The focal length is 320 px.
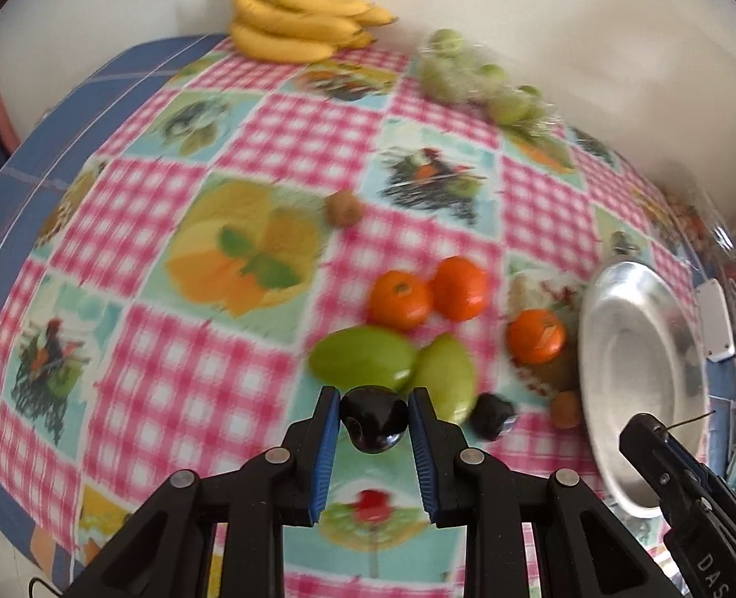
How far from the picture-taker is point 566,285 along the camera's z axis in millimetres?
231

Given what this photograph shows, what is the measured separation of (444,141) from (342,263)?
173mm

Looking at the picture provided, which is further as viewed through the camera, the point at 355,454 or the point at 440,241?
the point at 440,241

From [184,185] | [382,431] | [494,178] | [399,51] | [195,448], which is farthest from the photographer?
[399,51]

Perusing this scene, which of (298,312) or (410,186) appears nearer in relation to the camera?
(298,312)

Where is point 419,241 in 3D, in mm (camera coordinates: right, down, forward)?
(36, -41, 223)

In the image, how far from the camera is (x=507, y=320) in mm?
209

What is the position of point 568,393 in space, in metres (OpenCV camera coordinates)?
(0.133, 0.062, 0.175)

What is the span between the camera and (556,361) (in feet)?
0.66

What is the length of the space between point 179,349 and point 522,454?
224 millimetres

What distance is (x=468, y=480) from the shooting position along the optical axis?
0.224ft

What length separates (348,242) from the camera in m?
0.21

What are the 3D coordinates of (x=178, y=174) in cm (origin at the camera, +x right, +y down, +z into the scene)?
(-15.7, -10.5, 21.7)

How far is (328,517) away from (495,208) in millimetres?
259

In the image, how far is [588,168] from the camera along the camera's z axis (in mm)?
323

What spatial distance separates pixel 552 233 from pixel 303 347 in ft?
0.78

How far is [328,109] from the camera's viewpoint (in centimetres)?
27.2

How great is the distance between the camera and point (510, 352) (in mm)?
199

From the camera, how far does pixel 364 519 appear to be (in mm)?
143

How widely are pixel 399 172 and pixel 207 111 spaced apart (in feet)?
0.68

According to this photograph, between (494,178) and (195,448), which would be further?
(494,178)

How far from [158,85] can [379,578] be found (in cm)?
53.5

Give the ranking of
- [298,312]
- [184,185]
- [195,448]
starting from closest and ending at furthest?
[195,448] < [298,312] < [184,185]
